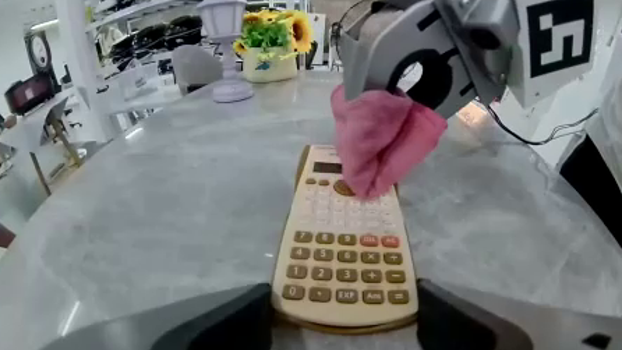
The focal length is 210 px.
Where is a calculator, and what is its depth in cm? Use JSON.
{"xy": [343, 274], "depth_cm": 9.8}
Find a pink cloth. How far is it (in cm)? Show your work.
Pixel: (387, 131)
Endpoints: (379, 195), (390, 94)
Apparent span = sqrt((390 - 379)^2 + (195 - 94)^2) = 102 px
Actual span: about 6.4 cm
Depth = focal length * actual span / apparent span = 210 * 6.4 / 102 = 13.2 cm
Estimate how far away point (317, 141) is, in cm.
23.4
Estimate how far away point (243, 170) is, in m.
0.183
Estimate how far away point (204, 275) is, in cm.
10.5
